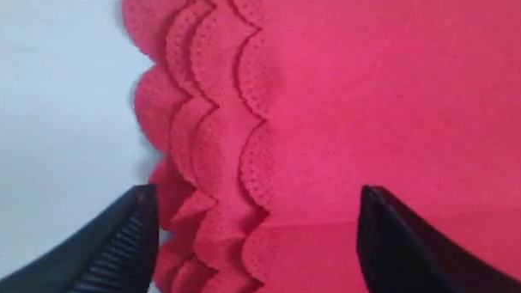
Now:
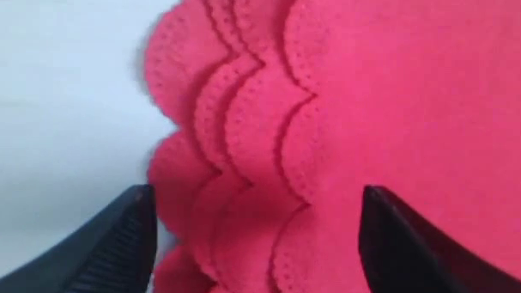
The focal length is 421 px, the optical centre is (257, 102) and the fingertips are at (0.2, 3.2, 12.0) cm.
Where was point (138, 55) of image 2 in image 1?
[117, 6]
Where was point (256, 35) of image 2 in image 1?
out of view
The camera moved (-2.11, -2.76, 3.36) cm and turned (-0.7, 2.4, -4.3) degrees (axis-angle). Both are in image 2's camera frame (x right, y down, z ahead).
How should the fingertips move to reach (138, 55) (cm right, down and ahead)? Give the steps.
In image 1: (117, 6)
Lens distortion: small
Without the rotation = (117, 6) rotated by (0.7, -2.4, 4.3) degrees = (105, -12)
Disparity in y = -12 - 55 = -67 px
Pixels from centre = -12 - 102 = -114 px
Depth = (focal length · move down - pixels from centre · move ahead) / disparity = (421 · (-2.76) - (-114) · 3.36) / (-67) = (-1161.96 - (-383.04)) / (-67) = -778.92 / (-67) = 11.6 cm
Right of the camera = (x - centre x) · depth / focal length = (138 - 257) · 11.6 / 421 = -3.3 cm
Down from the camera = (y - centre y) · depth / focal length = (55 - 102) · 11.6 / 421 = -1.3 cm
From the fingertips = (right, down, depth) - fingertips = (-3.3, -1.3, 11.6) - (0.2, 3.2, 12.0) = (-3.5, -4.5, -0.4) cm
Is that point where the fingertips would close? no
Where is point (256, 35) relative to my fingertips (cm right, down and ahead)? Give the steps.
In image 1: out of view, so can't triangulate
Depth by eye ≈ 11.8 cm
Right of the camera = (x - centre x) · depth / focal length = (256 - 257) · 11.8 / 421 = 0.0 cm
Down from the camera = (y - centre y) · depth / focal length = (35 - 102) · 11.8 / 421 = -1.9 cm
From the fingertips = (right, down, depth) - fingertips = (0.0, -1.9, 11.8) - (0.2, 3.2, 12.0) = (-0.2, -5.1, -0.2) cm
Is that point where the fingertips would close? no
